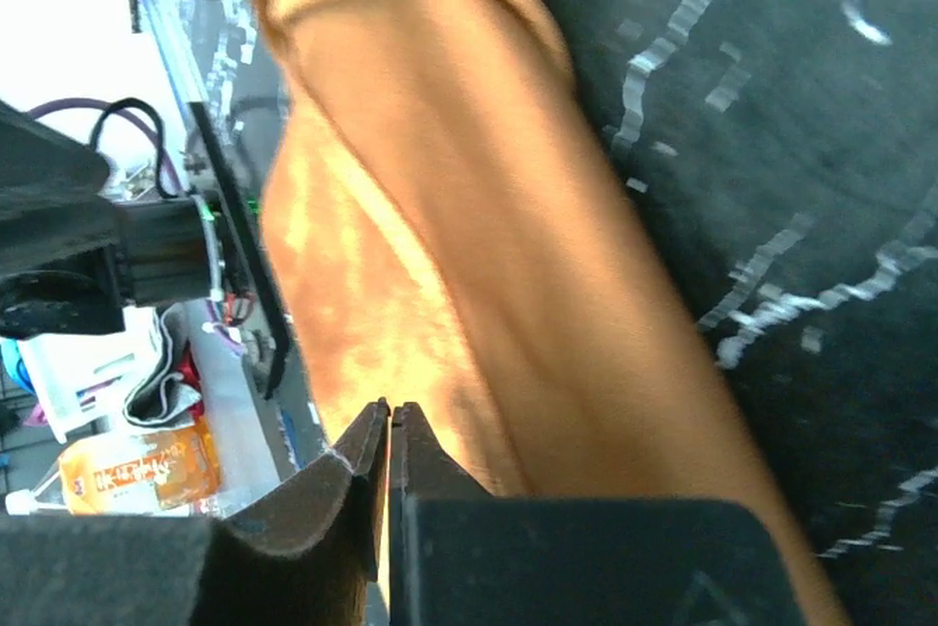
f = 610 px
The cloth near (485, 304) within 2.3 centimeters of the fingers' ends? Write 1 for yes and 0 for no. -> 0
